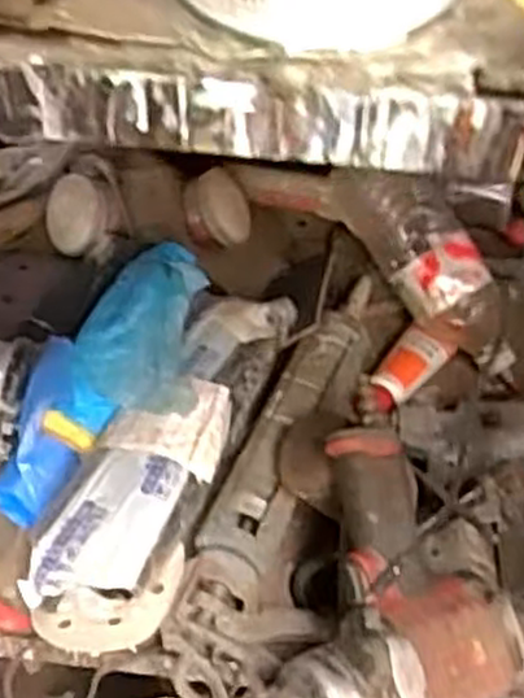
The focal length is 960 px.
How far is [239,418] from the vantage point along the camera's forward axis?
0.780 meters

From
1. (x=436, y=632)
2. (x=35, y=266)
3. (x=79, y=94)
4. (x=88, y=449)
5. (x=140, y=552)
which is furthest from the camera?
(x=35, y=266)

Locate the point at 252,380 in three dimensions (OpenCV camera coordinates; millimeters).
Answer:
(-8, 26, 774)

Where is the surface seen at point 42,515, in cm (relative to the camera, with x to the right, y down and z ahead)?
(-16.5, 12.5, 71.1)

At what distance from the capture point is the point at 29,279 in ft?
2.984

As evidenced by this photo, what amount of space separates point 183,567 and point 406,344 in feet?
0.972

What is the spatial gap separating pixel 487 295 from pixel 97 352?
335mm

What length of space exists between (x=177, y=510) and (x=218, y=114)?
0.419m

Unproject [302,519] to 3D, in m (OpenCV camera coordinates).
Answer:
(0.032, 0.137, 0.763)

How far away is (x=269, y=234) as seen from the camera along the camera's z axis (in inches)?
37.80

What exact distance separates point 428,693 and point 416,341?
355 millimetres

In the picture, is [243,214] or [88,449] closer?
[88,449]

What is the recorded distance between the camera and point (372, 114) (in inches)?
12.52

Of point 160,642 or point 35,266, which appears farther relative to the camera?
point 35,266

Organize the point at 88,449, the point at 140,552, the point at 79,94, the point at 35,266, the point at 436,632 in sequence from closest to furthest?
the point at 79,94 < the point at 436,632 < the point at 140,552 < the point at 88,449 < the point at 35,266

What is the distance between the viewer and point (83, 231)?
90.6 centimetres

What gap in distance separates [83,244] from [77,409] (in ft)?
0.713

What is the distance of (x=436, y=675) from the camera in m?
0.583

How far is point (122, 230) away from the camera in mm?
897

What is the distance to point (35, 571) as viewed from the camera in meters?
0.666

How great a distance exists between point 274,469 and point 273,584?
8.6 centimetres

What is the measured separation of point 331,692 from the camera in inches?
21.64

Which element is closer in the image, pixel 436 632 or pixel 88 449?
pixel 436 632
